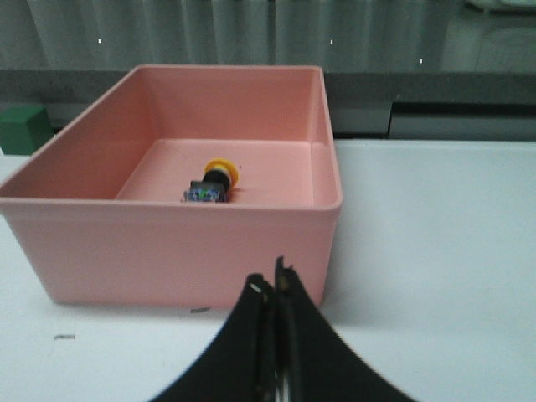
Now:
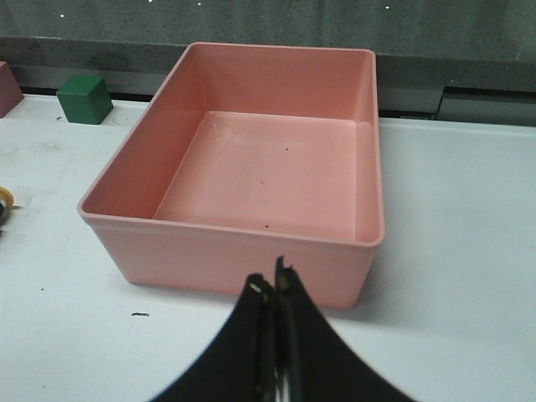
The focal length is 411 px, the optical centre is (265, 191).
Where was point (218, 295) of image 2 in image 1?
[163, 309]
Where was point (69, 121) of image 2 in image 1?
[5, 152]
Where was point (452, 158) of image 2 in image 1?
[408, 169]
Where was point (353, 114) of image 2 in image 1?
[306, 134]
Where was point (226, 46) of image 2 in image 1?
[174, 68]
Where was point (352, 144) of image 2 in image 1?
[307, 161]
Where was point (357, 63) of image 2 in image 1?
[306, 79]
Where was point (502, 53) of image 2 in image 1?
[442, 69]
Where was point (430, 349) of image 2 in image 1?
[407, 347]
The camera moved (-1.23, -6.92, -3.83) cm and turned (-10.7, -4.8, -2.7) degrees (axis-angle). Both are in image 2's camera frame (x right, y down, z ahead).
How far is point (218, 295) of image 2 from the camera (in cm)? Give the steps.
Same point in image 1: (163, 309)
Lens distortion: small
Without the rotation = (163, 309) rotated by (10.7, 4.8, 2.7) degrees = (198, 224)
Disparity in y = 224 - 295 = -71 px
Pixels from centre = 224 - 191 = 33 px
Depth = (focal length * move down - pixels from centre * move ahead) / disparity = (411 * (-6.92) - 33 * (-3.83)) / (-71) = (-2844.12 - (-126.39)) / (-71) = -2717.73 / (-71) = 38.3 cm
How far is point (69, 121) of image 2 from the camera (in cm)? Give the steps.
Same point in image 1: (5, 152)
Lens distortion: small
Without the rotation = (5, 152) rotated by (10.7, 4.8, 2.7) degrees = (46, 65)
Disparity in y = 65 - 121 = -56 px
Pixels from centre = 65 - 191 = -126 px
Depth = (focal length * move down - pixels from centre * move ahead) / disparity = (411 * (-6.92) - (-126) * (-3.83)) / (-56) = (-2844.12 - 482.58) / (-56) = -3326.7 / (-56) = 59.4 cm
